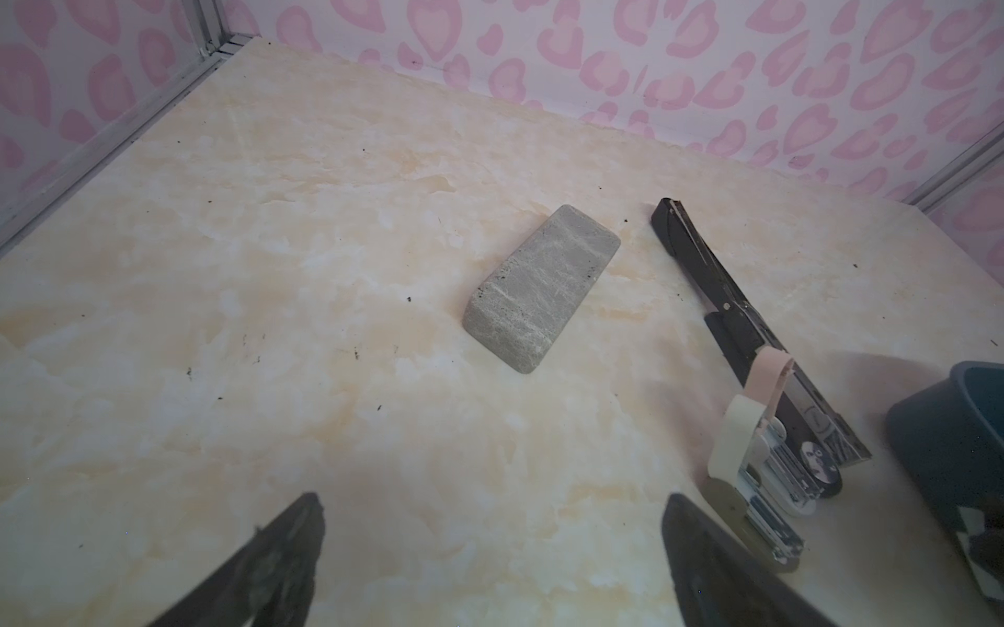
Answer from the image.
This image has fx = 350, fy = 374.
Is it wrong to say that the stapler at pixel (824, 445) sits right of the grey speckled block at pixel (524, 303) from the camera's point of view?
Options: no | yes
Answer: no
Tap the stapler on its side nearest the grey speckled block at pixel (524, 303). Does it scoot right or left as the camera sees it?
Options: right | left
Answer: right
